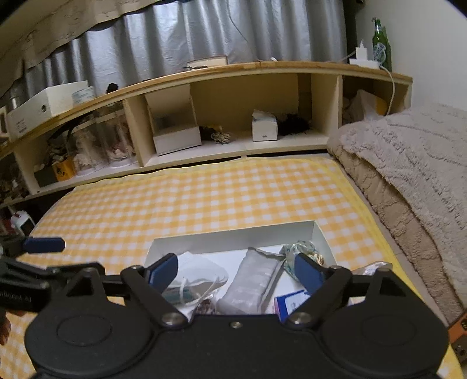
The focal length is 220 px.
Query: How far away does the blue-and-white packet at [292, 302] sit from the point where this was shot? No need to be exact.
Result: About 27 centimeters from the camera.
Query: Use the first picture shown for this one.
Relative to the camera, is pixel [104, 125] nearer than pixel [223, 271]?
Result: no
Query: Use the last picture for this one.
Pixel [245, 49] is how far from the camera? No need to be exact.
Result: 77 centimeters, roughly.
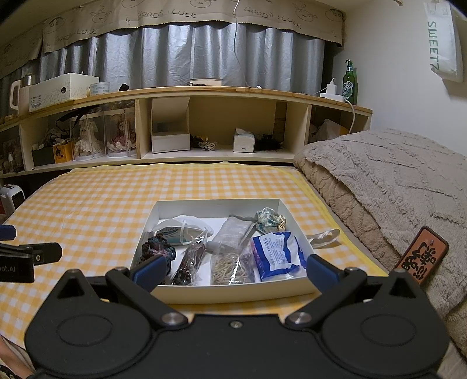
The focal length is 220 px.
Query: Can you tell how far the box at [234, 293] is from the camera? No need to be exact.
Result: Roughly 31 centimeters.
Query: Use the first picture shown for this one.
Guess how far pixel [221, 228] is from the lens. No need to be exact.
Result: 47 centimeters from the camera.
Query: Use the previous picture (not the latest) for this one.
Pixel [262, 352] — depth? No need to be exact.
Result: Pixel [262, 352] sits about 4 centimeters away.
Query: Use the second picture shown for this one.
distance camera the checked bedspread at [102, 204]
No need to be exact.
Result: Around 55 centimeters.
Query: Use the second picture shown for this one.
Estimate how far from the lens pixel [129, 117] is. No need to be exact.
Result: 79 centimeters or so.
